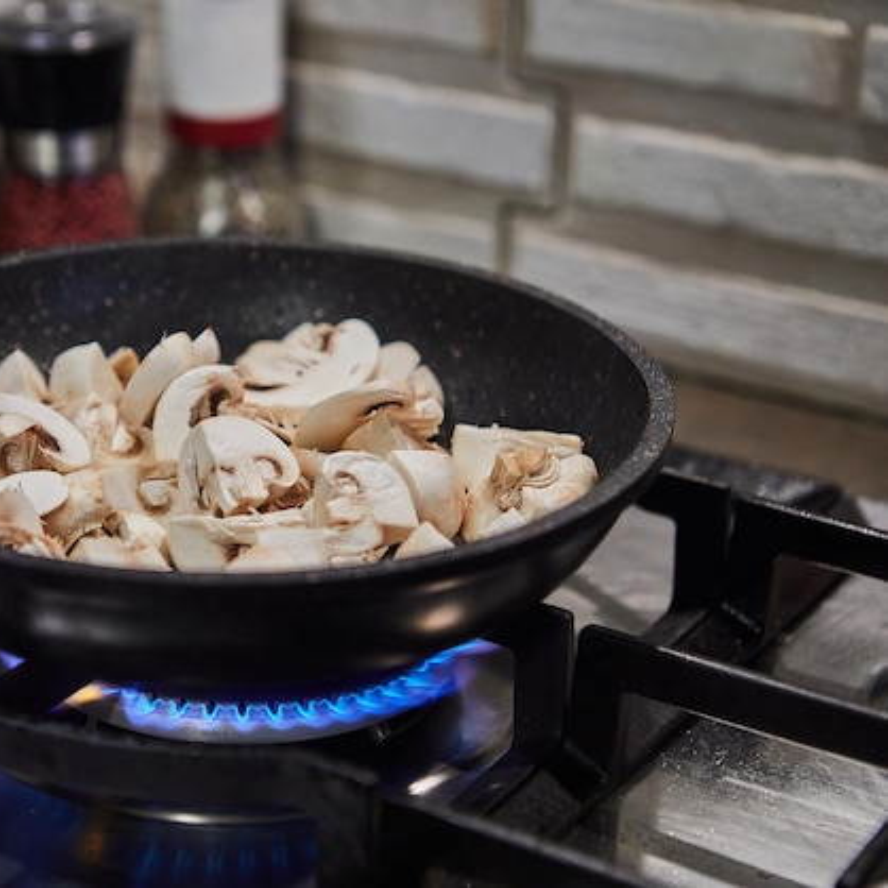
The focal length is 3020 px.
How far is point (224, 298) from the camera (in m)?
0.93
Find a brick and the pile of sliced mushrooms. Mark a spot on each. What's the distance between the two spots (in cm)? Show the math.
Brick: at (423, 126), depth ≈ 111.8 cm
Pile of sliced mushrooms: at (211, 453), depth ≈ 80.7 cm
Difference across the image ≈ 14.3 cm
Depth difference = 111.8 − 80.7 = 31.1 cm
Straight-line distance = √(difference across the image² + depth difference²) = √(14.3² + 31.1²) = 34.2 cm
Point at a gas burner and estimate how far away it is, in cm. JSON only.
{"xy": [275, 712], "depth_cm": 79.6}
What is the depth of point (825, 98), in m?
1.02
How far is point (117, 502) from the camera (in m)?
0.82
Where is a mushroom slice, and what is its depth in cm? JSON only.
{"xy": [309, 366], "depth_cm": 88.9}
